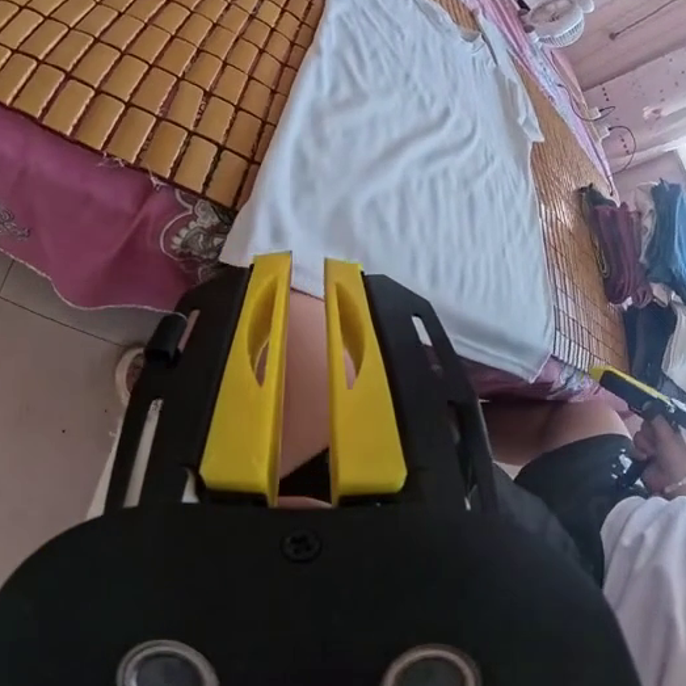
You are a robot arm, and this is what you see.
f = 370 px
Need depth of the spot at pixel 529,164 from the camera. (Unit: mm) About 546 mm from the camera.
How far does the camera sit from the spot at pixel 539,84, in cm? Roughly 80.7 cm.
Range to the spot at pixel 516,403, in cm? Looks like 70.1 cm.
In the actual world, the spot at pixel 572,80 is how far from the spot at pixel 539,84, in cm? About 82.4 cm, straight-line.
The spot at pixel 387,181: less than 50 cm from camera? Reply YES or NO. YES
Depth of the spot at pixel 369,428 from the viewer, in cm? 7.5 cm from the camera.
